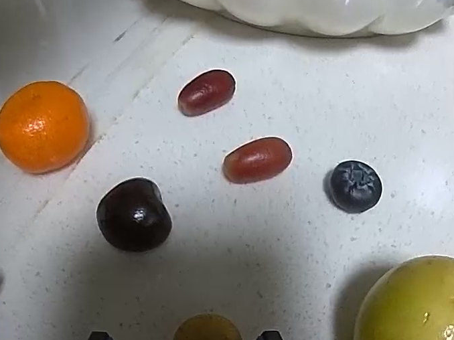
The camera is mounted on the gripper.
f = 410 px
Were the orange at (x=42, y=125) swapped with the dark cherry at (x=131, y=213), would the orange at (x=42, y=125) move toward the right side of the frame? yes
Pulled directly away from the camera, would the yellow-green fruit at (x=429, y=321) lead the way ahead of the dark cherry at (x=131, y=213)? no
Moving straight at a fixed speed, which of the yellow-green fruit at (x=429, y=321) or the dark cherry at (x=131, y=213) would take the camera more seconds to touch? the dark cherry
If the yellow-green fruit at (x=429, y=321) tows the dark cherry at (x=131, y=213) behind it, which way is the pair heading in the image, right or left? right
If you scanned the image starting at its left edge, which would you reach last, the yellow-green fruit at (x=429, y=321) or the orange at (x=42, y=125)? the yellow-green fruit
Measuring in pixels up from the bottom edge of the photo, is the dark cherry at (x=131, y=213) at a lesser height than the orange at (x=42, y=125)? yes
